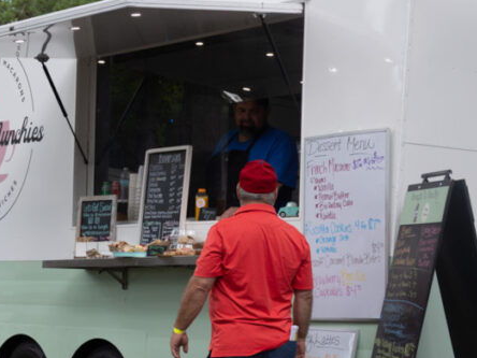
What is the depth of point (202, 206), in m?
7.648
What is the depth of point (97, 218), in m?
8.008
